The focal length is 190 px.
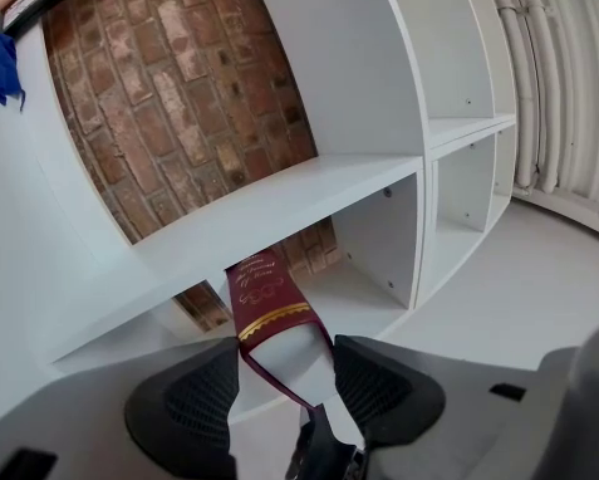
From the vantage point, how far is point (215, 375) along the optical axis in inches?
2.41

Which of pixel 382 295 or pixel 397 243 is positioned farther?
pixel 382 295

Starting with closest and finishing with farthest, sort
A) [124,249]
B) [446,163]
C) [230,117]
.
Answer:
[124,249] < [230,117] < [446,163]

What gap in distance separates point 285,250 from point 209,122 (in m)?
0.359

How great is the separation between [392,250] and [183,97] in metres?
0.481

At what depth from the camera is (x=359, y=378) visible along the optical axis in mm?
68

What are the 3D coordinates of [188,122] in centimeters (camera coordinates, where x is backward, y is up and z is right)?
(-31.0, 23.7, -21.6)

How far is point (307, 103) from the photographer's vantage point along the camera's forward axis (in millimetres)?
325

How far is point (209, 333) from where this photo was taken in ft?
1.313

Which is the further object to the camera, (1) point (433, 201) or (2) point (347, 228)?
(2) point (347, 228)

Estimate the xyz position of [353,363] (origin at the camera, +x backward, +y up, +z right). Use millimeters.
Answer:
(-73, -54, 24)

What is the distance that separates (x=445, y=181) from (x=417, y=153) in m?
0.366

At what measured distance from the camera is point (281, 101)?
374 millimetres

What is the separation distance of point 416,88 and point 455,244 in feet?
1.294

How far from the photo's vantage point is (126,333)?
0.755 ft

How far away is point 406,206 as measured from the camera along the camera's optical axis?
8.99 inches

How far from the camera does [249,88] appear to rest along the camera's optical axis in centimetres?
33.5

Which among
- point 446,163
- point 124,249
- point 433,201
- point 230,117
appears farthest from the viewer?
point 446,163

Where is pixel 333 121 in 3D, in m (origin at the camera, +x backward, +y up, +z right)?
(-0.293, 0.202, 0.059)

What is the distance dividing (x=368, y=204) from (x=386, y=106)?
145 mm

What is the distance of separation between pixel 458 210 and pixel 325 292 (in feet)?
1.406

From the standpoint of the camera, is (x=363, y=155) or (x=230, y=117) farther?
(x=230, y=117)

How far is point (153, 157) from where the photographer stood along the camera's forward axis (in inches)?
11.90
